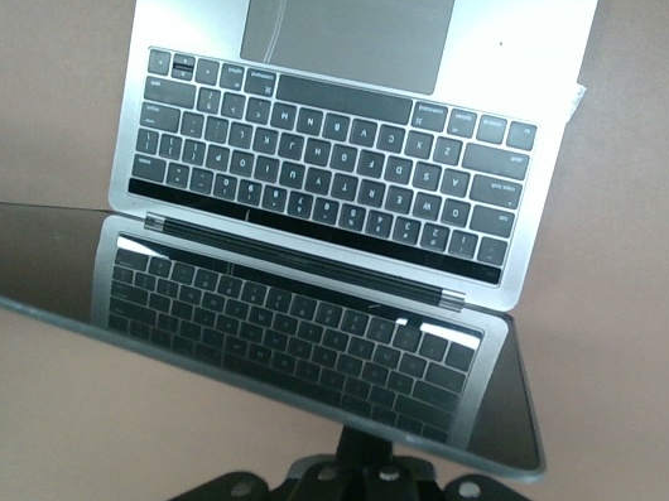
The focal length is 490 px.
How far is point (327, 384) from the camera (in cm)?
16.2
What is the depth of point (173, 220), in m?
0.352
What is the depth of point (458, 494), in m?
0.108
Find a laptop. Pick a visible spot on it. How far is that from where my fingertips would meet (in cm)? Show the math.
Where the fingertips would meet: at (373, 439), depth ~ 16.4 cm
Laptop: at (342, 124), depth ~ 32.3 cm
Forward = object depth - fingertip depth = 32.3 - 16.4 = 15.9 cm
Right of the fingertips ~ -3.1 cm
Down from the fingertips ~ -15.1 cm
Distance = sqrt(forward**2 + right**2 + down**2) = sqrt(15.9**2 + (-3.1)**2 + (-15.1)**2) = 22.1 cm
